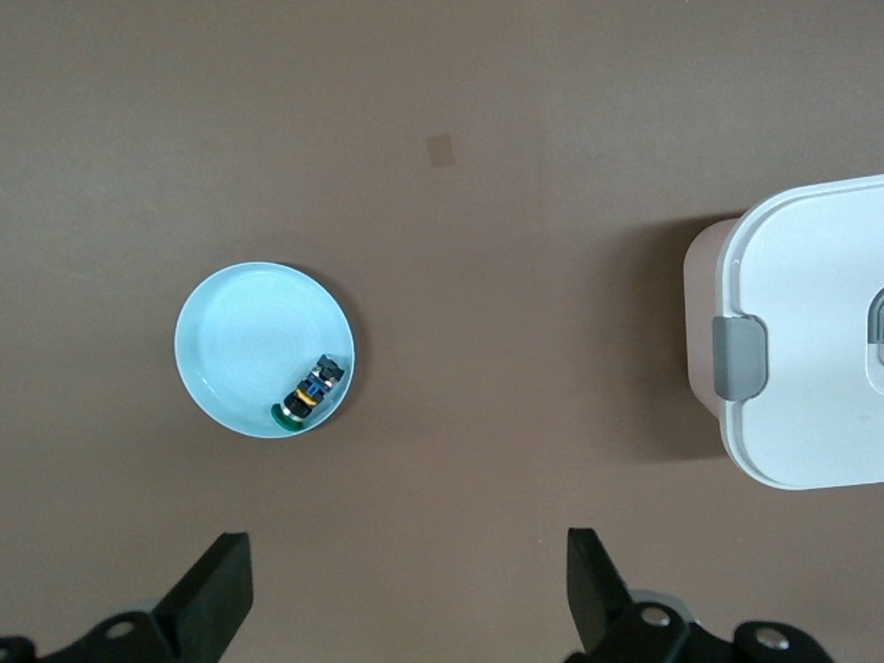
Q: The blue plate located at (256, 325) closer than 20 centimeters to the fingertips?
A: No
